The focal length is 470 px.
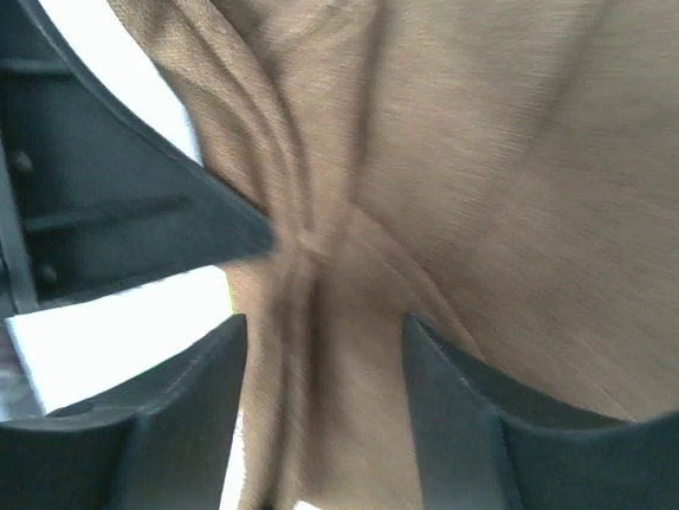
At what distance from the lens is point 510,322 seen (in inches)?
5.46

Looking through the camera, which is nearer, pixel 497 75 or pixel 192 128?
pixel 497 75

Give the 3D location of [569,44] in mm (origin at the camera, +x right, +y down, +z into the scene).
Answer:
(59, -54, 120)

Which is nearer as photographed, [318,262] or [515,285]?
[515,285]

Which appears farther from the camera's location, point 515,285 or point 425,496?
point 515,285

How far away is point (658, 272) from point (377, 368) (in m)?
0.091

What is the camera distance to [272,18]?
0.158 meters

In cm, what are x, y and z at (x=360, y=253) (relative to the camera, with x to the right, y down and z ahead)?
(0.7, 0.0, 16.5)

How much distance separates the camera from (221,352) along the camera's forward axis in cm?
11.2

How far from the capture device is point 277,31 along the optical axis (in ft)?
0.510

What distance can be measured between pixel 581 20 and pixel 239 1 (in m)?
0.112

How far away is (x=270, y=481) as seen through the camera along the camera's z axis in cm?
18.3

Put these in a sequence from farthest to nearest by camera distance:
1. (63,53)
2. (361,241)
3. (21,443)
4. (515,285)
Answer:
(361,241), (515,285), (63,53), (21,443)

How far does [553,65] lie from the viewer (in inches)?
4.84

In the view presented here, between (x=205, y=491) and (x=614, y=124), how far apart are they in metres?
0.130

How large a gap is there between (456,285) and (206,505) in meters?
0.093

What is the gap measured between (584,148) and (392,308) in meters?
0.076

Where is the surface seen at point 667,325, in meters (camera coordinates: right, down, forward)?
(0.082, 0.018, 0.116)

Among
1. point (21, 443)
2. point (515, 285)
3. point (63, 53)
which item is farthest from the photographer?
point (515, 285)

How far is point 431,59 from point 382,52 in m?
0.017

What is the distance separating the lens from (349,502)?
18.5 cm

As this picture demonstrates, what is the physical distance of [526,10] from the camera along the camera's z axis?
125 mm

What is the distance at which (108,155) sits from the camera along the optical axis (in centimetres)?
12.6
